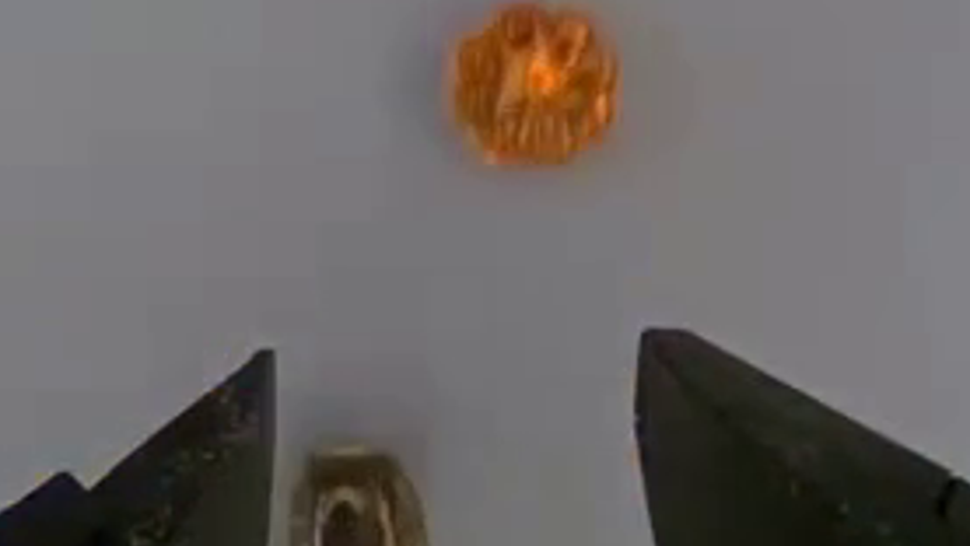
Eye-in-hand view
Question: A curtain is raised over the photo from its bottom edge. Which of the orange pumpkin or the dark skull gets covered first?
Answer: The dark skull

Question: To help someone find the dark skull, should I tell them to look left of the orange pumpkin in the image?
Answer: Yes

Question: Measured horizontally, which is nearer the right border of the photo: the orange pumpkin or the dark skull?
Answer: The orange pumpkin

